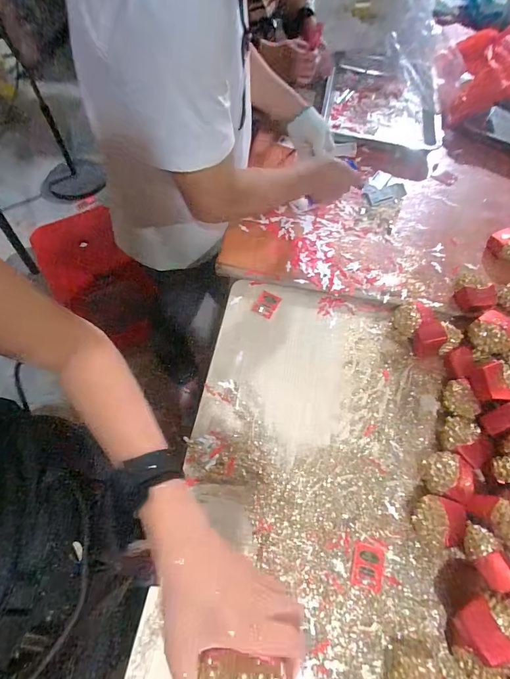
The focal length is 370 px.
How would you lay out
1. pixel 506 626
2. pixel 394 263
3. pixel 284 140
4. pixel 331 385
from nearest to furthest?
1. pixel 506 626
2. pixel 331 385
3. pixel 394 263
4. pixel 284 140

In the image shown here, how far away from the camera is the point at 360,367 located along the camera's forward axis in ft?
2.316

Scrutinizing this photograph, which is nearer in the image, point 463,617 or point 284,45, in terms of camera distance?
point 463,617

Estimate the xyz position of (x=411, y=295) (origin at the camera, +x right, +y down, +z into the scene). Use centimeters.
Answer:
(32.8, -9.2, 77.5)

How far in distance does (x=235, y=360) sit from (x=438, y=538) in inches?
16.82

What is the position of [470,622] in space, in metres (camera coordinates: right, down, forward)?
(0.281, 0.369, 0.479)

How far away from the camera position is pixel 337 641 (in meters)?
0.515

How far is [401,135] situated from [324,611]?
4.254 ft

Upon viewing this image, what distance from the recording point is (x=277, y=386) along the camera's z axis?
26.77 inches

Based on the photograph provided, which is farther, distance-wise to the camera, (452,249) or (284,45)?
(284,45)

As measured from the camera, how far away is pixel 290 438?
634mm

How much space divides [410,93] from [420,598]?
51.93 inches

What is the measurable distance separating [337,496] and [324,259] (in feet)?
1.563

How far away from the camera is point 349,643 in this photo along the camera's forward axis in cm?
51.3

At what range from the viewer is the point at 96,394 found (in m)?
0.362

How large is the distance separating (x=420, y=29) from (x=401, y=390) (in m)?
1.154

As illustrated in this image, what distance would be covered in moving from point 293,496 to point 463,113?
4.108ft

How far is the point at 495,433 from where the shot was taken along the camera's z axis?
2.007 feet

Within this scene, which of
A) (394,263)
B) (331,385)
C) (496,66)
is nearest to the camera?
(331,385)

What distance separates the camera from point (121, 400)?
0.369 metres

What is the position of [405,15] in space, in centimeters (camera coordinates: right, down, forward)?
(44.7, -96.6, 109.7)

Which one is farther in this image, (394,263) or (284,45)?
(284,45)

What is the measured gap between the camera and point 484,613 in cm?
47.9
